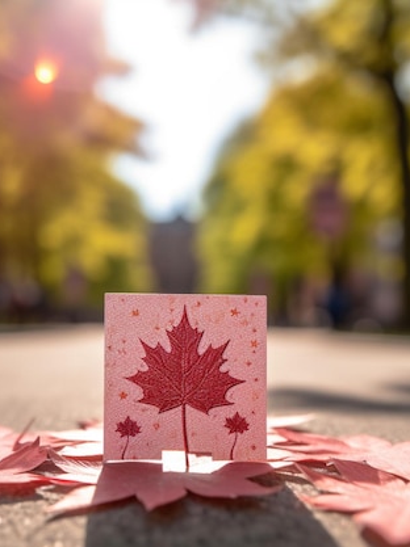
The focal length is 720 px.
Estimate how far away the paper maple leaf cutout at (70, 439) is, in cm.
41.6
